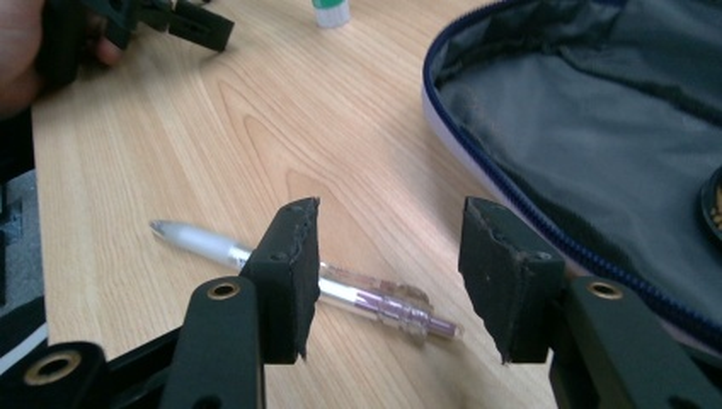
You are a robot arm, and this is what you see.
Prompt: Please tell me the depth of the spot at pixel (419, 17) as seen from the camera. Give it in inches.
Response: 10.2

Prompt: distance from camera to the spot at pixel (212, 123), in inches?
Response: 8.9

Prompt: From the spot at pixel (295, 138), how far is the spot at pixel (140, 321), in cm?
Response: 11.4

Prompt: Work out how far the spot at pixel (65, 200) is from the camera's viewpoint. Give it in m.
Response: 0.209

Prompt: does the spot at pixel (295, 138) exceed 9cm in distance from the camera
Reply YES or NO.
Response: YES

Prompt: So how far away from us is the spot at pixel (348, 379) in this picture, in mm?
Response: 128

